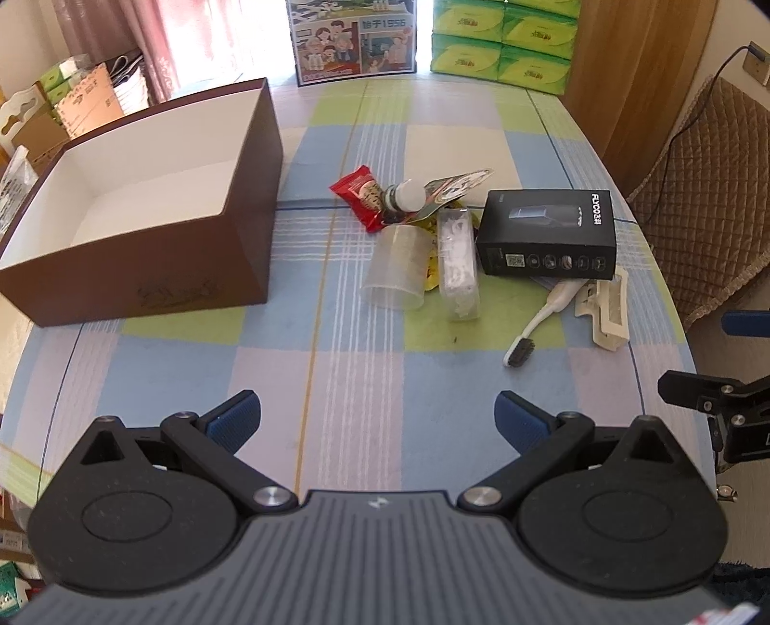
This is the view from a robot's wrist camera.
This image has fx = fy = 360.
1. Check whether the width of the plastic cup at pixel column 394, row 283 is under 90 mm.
yes
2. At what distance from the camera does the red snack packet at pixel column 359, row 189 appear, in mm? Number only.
352
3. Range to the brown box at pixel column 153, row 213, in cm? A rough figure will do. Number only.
39
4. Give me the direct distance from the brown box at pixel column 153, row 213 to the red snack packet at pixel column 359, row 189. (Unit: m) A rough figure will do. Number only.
0.28
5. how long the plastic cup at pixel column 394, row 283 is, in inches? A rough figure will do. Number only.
3
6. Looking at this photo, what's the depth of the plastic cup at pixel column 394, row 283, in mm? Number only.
298
